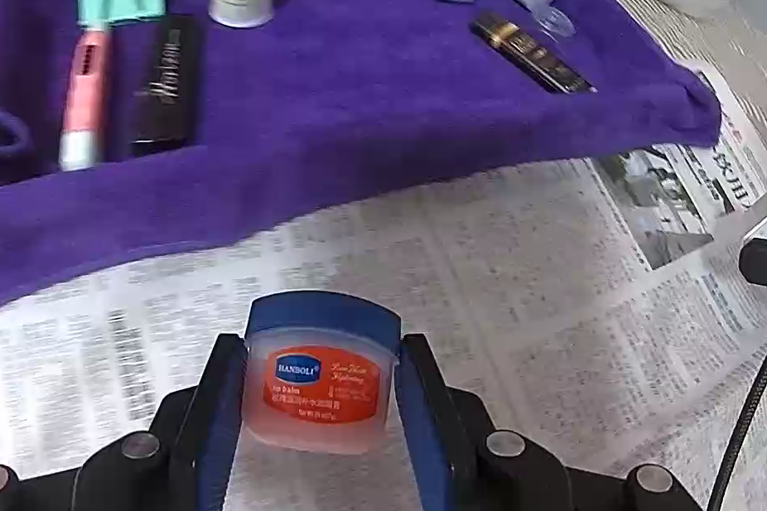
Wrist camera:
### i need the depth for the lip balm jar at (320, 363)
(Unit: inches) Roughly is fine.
about 4 in

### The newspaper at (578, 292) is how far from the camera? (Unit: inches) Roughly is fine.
about 7 in

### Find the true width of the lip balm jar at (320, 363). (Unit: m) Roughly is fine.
about 0.03 m

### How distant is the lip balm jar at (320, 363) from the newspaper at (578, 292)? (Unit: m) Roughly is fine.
about 0.13 m

